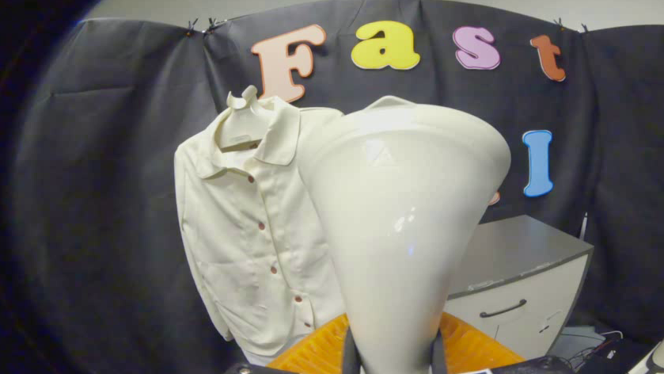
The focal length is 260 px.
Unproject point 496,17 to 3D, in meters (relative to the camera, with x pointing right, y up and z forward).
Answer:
(0.474, 0.668, 0.516)

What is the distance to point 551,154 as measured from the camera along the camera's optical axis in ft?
1.95

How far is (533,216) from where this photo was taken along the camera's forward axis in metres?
0.64

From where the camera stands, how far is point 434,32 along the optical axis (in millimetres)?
565

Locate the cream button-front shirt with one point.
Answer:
(249, 231)

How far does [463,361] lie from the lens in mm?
63

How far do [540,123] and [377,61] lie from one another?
21.87 inches

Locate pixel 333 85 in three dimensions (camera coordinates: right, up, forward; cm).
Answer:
(-1.0, 30.6, 62.7)

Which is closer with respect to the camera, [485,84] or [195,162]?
[195,162]

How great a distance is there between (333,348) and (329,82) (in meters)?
0.67

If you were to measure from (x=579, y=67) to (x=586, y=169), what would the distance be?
46.2cm

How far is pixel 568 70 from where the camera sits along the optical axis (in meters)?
0.51

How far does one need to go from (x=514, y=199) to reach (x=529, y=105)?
356 mm

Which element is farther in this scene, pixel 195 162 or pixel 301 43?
pixel 301 43

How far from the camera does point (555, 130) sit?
0.58 metres

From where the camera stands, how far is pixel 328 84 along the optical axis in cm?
62.7

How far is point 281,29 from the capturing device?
1.980 ft

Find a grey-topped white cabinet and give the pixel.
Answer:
[527, 278]
